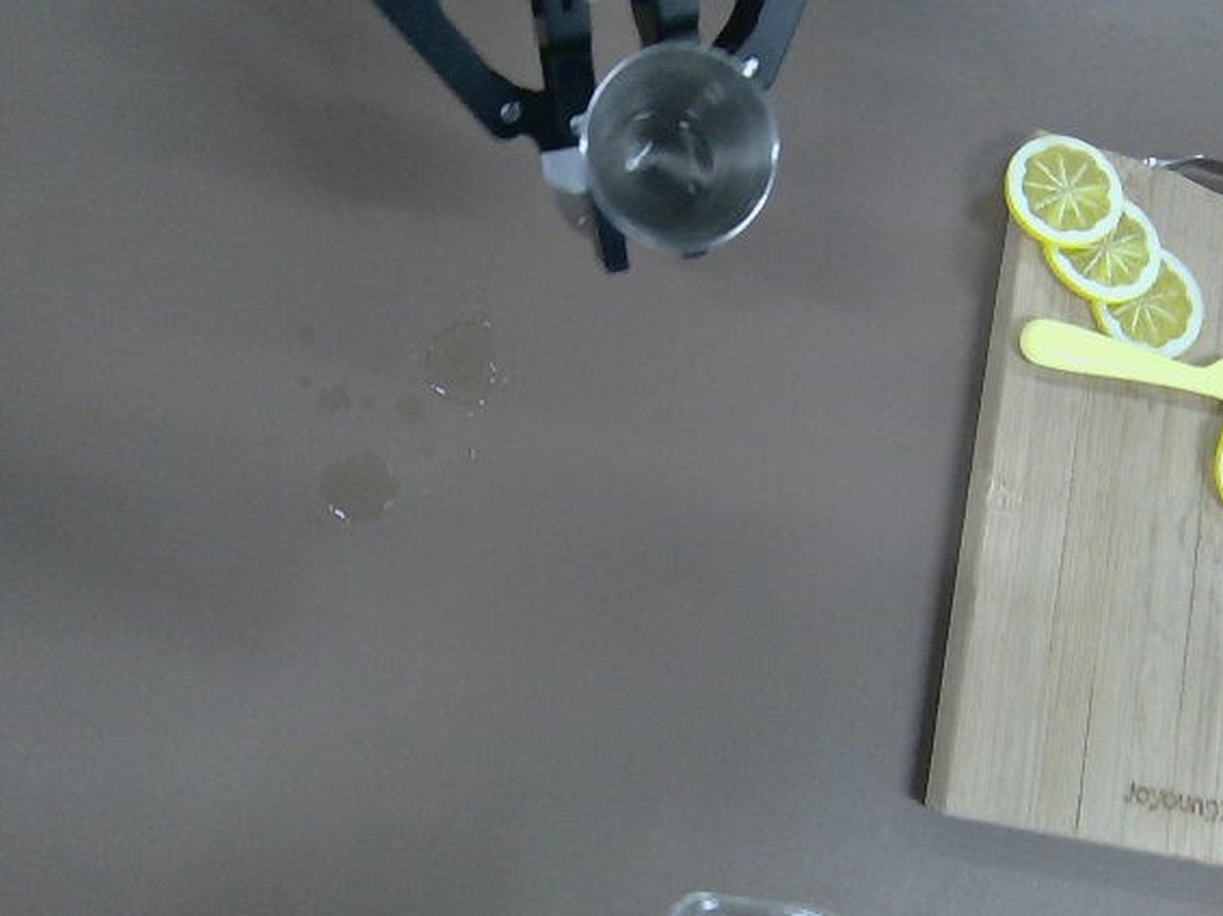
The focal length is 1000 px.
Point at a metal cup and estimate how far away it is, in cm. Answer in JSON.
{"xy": [679, 130], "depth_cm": 26.0}
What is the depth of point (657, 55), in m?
0.234
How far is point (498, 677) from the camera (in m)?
0.414
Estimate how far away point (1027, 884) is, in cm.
44.4
